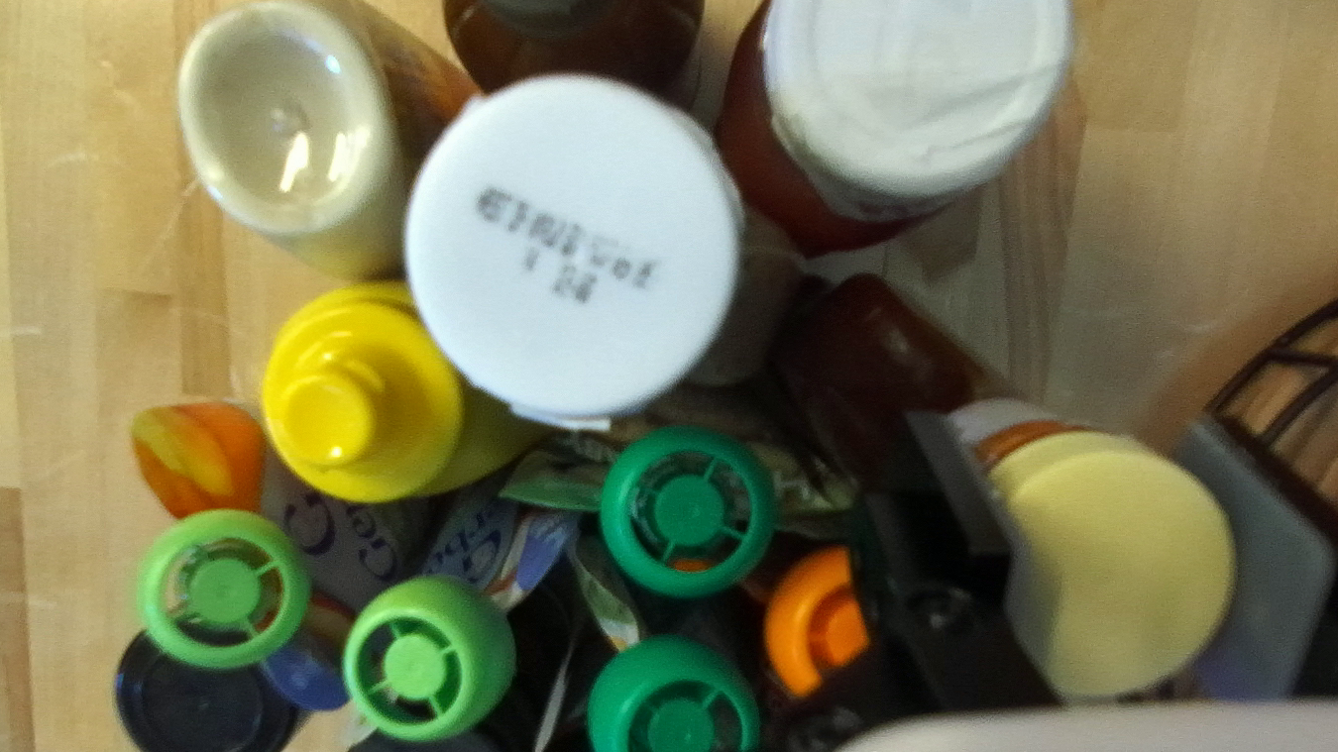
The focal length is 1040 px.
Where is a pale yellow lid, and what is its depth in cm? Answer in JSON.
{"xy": [1123, 574], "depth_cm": 14.0}
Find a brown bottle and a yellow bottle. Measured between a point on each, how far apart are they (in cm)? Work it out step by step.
Brown bottle: pixel (871, 366), depth ~ 21.7 cm
Yellow bottle: pixel (390, 432), depth ~ 19.7 cm
Gap in the image plane ~ 9.6 cm
Depth gap = 21.7 - 19.7 = 2.0 cm
Distance = sqrt(gap in the image plane**2 + depth gap**2) = sqrt(9.6**2 + 2.0**2) = 9.8 cm
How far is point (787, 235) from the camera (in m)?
0.219
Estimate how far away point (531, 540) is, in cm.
21.5
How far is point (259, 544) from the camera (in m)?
0.206
